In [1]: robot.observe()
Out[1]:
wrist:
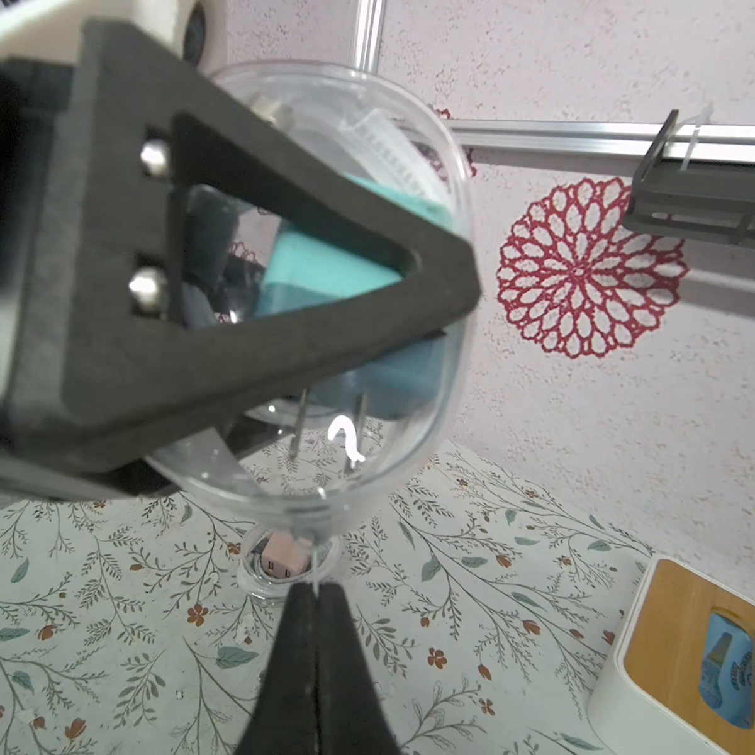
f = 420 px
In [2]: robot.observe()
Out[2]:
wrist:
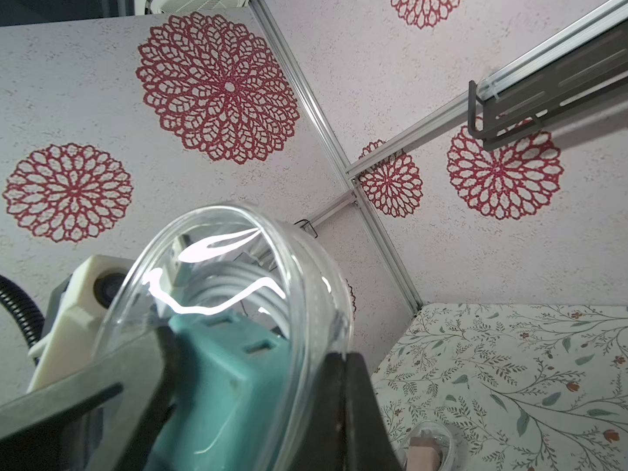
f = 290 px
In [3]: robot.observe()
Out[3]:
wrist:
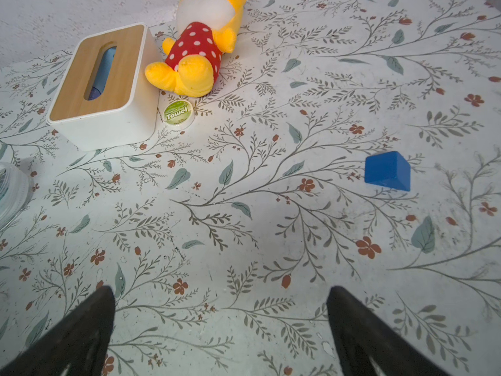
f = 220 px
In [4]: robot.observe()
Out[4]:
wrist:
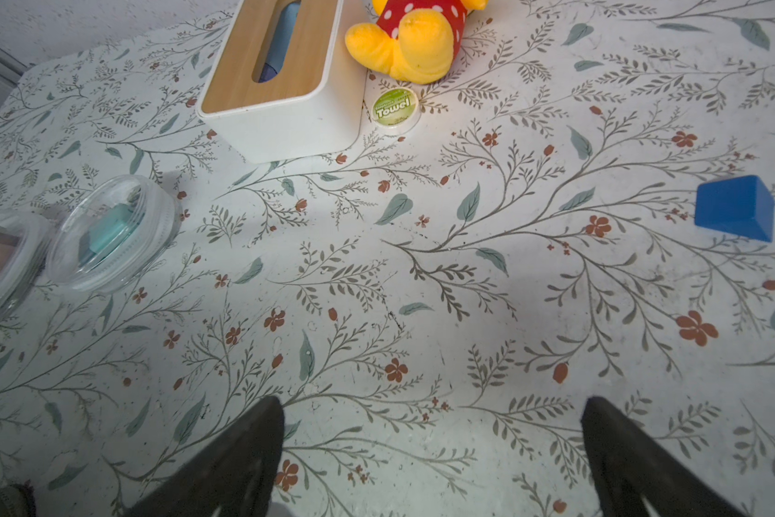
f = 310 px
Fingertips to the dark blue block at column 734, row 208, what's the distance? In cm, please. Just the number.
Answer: 21.5
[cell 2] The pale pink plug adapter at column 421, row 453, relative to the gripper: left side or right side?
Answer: right
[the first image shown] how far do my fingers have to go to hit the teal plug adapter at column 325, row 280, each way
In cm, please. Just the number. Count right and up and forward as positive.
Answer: [0.1, 6.6, 1.6]
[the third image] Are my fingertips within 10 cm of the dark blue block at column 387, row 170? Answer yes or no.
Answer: no
